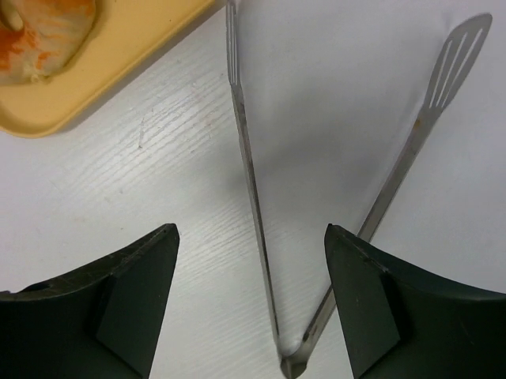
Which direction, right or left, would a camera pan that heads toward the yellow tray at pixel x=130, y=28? left
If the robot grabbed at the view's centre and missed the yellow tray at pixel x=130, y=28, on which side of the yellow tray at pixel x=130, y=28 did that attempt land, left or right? right
